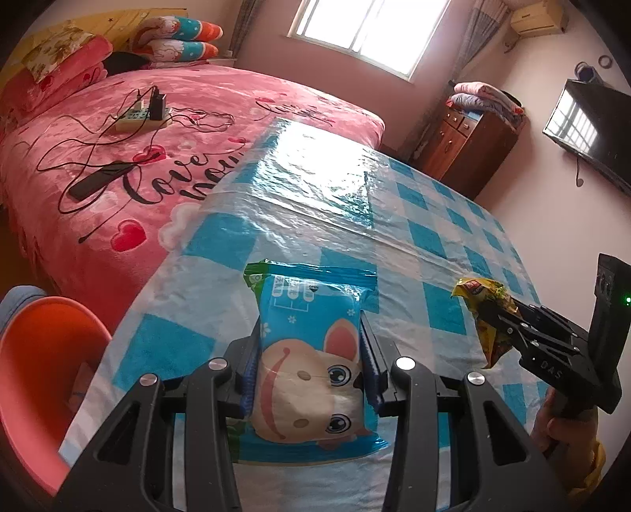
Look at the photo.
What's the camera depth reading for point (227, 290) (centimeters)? Around 15.9 centimeters.
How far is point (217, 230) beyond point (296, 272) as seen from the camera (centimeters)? Around 6.7 centimeters.
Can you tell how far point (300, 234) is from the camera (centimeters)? Around 22.0 centimeters.
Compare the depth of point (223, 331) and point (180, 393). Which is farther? Point (223, 331).
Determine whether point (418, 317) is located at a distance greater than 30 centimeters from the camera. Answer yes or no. No.
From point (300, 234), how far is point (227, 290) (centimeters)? Around 8.9 centimeters.
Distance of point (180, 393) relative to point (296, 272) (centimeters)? Around 8.0 centimeters.
